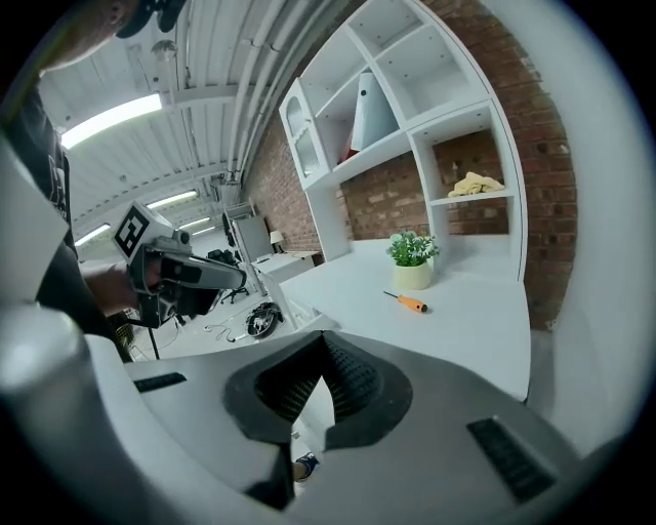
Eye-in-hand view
The screwdriver near (407, 301) is it farther from camera than pixel (212, 229)?
Answer: nope
Pixel (182, 274) is it farther from camera than pixel (215, 215)?
Answer: nope
Pixel (288, 244) is it farther from camera than pixel (191, 209)?
Answer: nope
Pixel (259, 177) is it farther from camera than pixel (273, 183)?
Answer: yep
Estimate the real-world distance between the screwdriver near (407, 301) and pixel (182, 274).
Answer: Approximately 0.48 metres.
What's the as-the-crow-flies distance from pixel (212, 229) to pixel (288, 244)?
Answer: Estimated: 3.41 metres.
